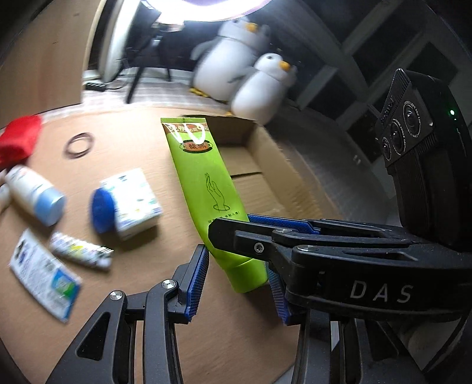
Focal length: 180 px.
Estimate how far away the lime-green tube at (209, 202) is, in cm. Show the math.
Physical size ~ 3.6 cm
Opposite edges: (189, 211), (236, 191)
Apparent size = sqrt((236 - 189)**2 + (211 - 191)**2) = 51 px
Distance from the camera = focal length * physical size / apparent size = 180 * 3.6 / 51 = 12.7 cm
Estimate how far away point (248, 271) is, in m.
0.11
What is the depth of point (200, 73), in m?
0.39
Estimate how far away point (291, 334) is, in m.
0.20
